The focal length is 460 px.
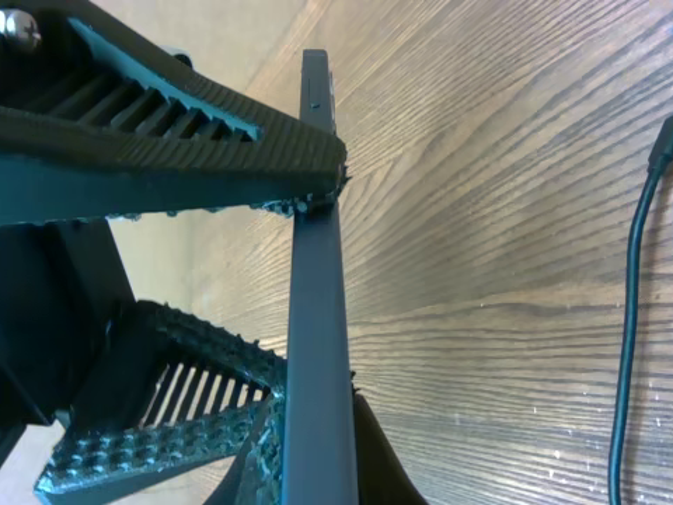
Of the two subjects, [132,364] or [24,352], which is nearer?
[24,352]

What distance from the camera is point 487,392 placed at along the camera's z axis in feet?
0.883

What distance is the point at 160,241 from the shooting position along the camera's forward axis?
877 mm

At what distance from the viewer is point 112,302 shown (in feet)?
0.487

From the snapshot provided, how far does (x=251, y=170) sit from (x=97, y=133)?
0.023m

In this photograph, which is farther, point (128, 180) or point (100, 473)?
point (100, 473)

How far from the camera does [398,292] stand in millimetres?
345

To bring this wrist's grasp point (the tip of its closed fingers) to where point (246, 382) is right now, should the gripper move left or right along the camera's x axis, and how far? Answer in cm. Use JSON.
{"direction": "left", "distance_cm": 2.7}

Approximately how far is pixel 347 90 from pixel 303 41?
0.450 feet

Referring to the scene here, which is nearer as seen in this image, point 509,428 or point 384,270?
point 509,428

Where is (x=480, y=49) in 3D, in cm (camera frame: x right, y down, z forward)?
(9.3, -13.2, 29.5)

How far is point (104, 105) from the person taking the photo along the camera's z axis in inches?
3.28

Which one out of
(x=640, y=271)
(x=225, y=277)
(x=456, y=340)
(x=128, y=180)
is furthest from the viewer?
(x=225, y=277)

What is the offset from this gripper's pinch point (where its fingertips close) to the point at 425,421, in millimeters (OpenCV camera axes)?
(62, 80, 215)

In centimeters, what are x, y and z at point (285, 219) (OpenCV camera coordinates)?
(-5.9, -3.8, 52.8)

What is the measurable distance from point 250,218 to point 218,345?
1.605ft

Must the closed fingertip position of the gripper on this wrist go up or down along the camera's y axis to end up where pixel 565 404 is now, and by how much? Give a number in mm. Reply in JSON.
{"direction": "down", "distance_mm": 42}

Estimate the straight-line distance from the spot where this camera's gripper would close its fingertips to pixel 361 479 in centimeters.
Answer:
3.6

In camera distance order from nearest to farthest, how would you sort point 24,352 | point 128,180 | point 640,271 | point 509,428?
point 128,180 → point 24,352 → point 640,271 → point 509,428

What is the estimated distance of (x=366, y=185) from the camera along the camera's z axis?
1.289 ft

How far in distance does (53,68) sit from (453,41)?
28.9 cm

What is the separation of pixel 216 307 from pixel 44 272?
0.617m

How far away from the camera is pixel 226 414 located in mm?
127

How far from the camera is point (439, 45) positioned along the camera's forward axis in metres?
0.329

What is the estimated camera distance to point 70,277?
0.419 feet

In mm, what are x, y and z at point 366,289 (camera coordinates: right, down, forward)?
(25, 31, 381)

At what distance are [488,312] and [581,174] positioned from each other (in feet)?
0.304
